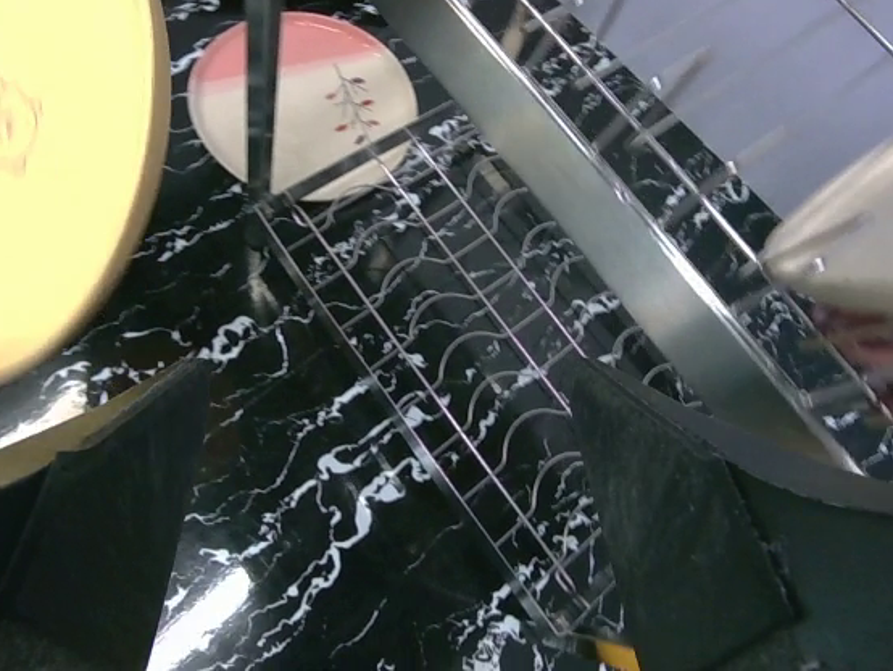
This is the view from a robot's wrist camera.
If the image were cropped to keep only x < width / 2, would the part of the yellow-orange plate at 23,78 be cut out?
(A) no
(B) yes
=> (A)
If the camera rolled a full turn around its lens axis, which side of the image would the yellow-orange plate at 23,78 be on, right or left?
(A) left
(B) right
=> (A)
